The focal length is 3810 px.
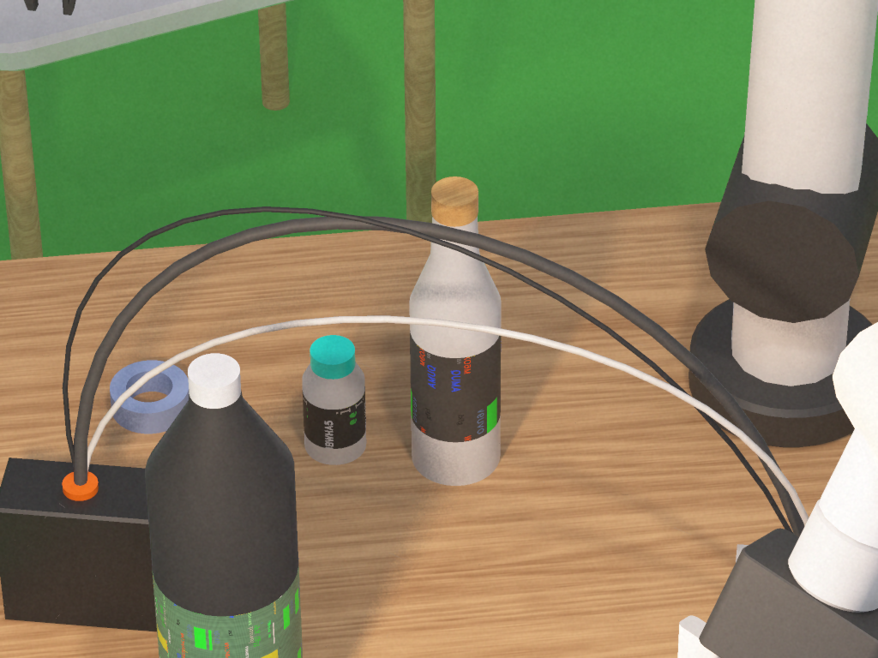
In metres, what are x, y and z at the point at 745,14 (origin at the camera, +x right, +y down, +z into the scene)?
(0.322, -0.331, 4.004)

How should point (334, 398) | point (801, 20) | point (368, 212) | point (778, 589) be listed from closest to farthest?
point (778, 589) → point (801, 20) → point (334, 398) → point (368, 212)

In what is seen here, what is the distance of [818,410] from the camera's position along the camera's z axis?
2.565 metres

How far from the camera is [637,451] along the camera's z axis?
2.585 metres

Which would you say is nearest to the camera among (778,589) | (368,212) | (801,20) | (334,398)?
(778,589)

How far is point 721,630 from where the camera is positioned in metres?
1.990

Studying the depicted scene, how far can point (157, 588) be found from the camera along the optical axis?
2.274 metres

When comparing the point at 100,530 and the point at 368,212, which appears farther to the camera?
the point at 368,212

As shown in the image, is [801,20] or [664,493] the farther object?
[664,493]

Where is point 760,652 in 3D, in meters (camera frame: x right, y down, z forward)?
(0.167, 0.168, 1.981)

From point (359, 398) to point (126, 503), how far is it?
0.214 m

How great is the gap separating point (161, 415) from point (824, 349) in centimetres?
45.2

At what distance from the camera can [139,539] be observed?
240.3 centimetres

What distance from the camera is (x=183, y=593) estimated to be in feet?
7.380

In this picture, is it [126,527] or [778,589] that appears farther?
[126,527]

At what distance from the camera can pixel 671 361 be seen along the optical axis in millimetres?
2654

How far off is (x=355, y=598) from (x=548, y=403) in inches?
8.97

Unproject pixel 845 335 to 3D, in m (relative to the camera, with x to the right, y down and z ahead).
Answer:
(0.277, 0.004, 2.588)

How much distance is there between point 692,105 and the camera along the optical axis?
12.752 feet

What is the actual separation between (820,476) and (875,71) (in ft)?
4.673

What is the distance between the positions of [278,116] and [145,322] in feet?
3.968

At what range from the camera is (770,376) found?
2.581 m

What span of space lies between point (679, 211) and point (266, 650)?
2.077ft
